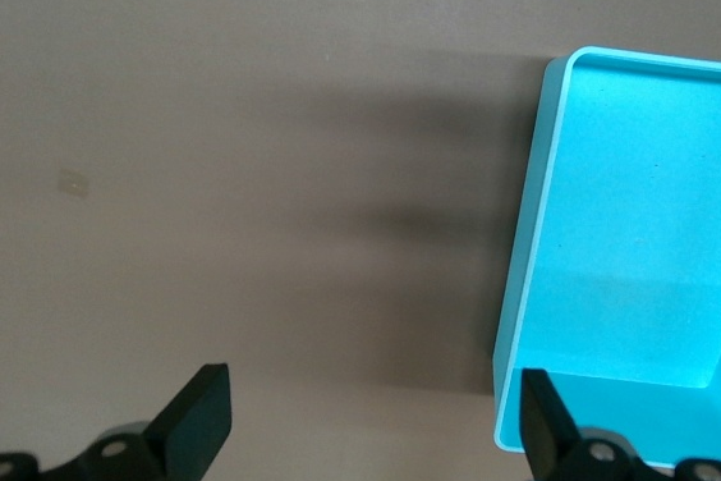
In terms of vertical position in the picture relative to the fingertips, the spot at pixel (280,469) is further down.
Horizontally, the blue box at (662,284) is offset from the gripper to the right.
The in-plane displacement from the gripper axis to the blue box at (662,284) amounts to 249 mm right and 54 mm down.
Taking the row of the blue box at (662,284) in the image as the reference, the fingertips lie below it.
